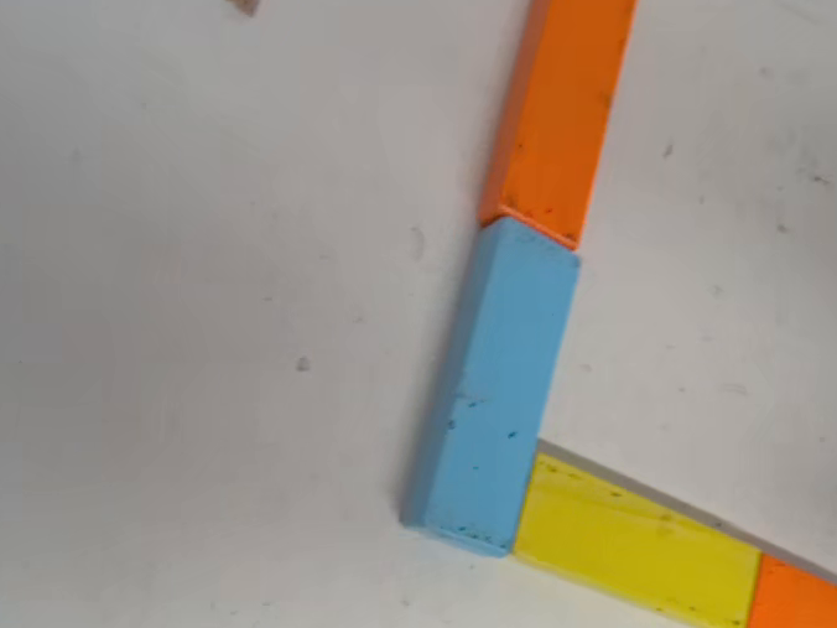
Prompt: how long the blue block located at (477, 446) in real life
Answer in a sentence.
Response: In the real world, the longest dimension of the blue block located at (477, 446) is about 8.7 centimeters.

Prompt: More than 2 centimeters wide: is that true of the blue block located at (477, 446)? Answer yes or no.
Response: yes

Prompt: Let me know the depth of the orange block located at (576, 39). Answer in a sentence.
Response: The orange block located at (576, 39) appears at a camera distance of 25.1 centimeters.

